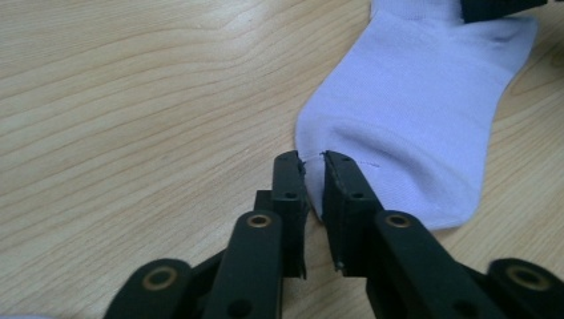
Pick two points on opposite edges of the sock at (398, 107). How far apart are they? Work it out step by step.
True size ≈ 8.0 cm
Endpoints: (324, 83), (488, 138)
Size in the image = √((488 − 324)² + (138 − 83)²) = 173 px
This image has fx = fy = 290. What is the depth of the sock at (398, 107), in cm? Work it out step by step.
Distance from the camera = focal length × true size ÷ size in the image = 290 × 8.0 ÷ 173 = 13.4 cm
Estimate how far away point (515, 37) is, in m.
0.175
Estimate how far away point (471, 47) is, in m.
0.168
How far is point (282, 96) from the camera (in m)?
0.137
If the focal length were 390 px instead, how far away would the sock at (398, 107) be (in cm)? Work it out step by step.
Distance from the camera = focal length × true size ÷ size in the image = 390 × 8.0 ÷ 173 = 18.0 cm
